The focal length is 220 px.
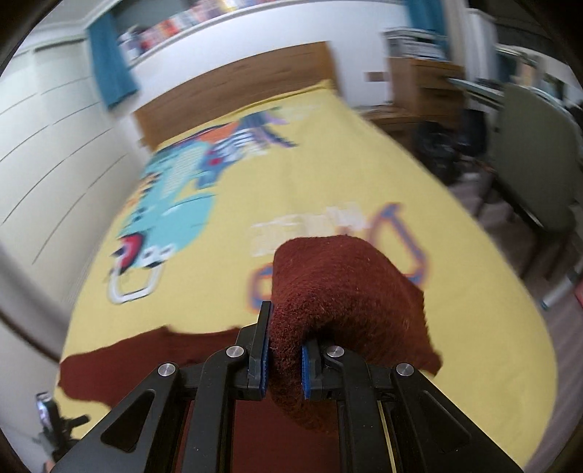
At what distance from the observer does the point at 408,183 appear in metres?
0.536

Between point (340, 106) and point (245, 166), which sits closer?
point (245, 166)

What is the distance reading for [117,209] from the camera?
4.337 feet

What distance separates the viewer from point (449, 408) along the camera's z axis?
42 millimetres

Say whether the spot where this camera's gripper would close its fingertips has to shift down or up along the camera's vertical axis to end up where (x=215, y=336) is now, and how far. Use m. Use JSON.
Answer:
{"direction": "down", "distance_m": 0.119}

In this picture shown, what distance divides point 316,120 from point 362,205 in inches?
27.68

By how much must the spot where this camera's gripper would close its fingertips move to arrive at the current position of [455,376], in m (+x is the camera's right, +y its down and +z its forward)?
(0.245, 0.152, 0.094)

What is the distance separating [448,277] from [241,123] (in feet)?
4.177

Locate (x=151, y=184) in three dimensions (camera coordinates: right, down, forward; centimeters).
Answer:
(-75.4, -35.6, 104.1)

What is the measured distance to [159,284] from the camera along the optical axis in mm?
510

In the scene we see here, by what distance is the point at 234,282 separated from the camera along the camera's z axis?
0.452m

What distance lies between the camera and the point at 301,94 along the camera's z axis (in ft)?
3.962

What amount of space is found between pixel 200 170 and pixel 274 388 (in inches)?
40.82

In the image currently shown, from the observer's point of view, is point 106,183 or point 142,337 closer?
point 142,337

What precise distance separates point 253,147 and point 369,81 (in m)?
1.166

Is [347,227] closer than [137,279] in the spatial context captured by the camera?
Yes

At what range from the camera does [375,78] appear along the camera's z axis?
125.5 cm

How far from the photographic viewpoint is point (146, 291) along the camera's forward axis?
0.504 m

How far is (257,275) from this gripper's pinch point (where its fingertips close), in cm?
32.7

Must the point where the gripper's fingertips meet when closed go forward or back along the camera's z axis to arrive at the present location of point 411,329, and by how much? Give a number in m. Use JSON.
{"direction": "back", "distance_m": 0.022}

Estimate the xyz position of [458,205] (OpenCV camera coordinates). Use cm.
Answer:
(42.7, -11.1, 44.0)

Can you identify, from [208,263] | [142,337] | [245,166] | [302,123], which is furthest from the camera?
[302,123]

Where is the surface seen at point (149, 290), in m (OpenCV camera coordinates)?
(-0.361, 0.108, 0.503)

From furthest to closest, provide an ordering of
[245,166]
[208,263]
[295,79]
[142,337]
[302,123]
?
1. [295,79]
2. [302,123]
3. [245,166]
4. [208,263]
5. [142,337]

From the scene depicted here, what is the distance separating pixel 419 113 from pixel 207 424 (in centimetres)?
169.5

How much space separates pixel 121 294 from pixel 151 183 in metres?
0.780

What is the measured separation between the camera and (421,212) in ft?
1.493
